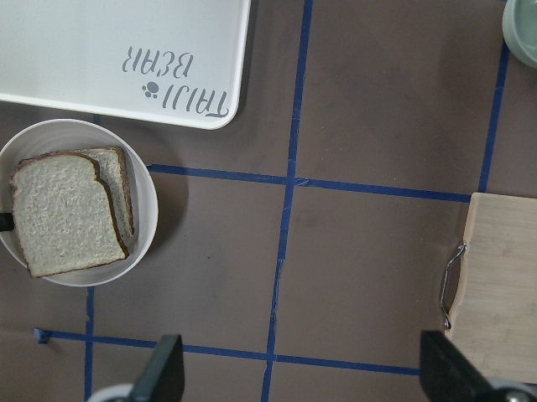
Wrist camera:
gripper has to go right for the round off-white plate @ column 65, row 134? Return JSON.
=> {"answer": false}
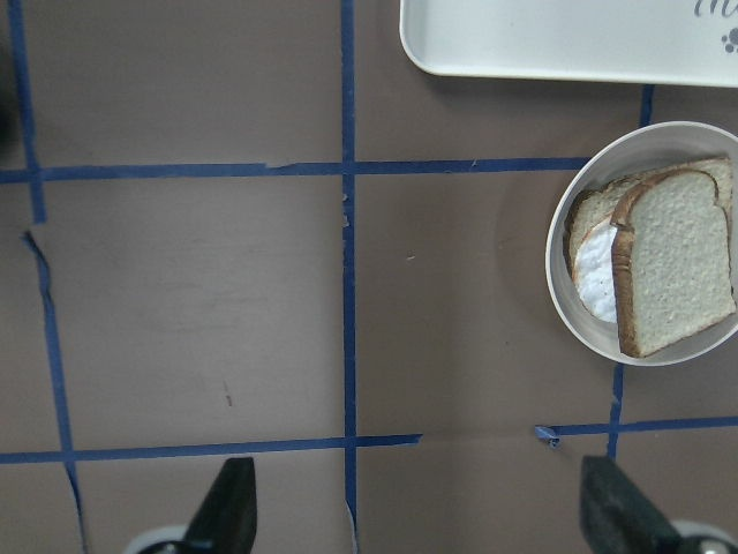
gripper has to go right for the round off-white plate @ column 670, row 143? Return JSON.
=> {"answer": true}
